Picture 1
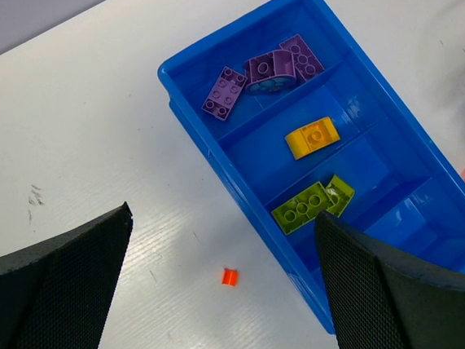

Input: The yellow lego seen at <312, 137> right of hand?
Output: yes
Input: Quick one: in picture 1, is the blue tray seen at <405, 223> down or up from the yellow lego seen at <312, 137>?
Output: down
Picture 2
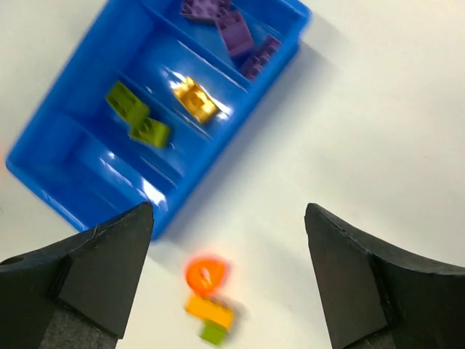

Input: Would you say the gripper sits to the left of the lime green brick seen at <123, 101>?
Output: no
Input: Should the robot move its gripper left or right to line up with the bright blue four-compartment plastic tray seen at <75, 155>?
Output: left
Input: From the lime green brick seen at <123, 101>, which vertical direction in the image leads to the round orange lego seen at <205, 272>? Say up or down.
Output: down
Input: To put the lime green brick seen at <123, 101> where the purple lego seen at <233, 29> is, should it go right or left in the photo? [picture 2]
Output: right
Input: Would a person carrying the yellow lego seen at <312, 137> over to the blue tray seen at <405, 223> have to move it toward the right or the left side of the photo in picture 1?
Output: right
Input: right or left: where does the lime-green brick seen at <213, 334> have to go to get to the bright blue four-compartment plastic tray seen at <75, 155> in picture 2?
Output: left
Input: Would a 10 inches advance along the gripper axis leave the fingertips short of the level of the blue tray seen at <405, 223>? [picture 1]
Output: no
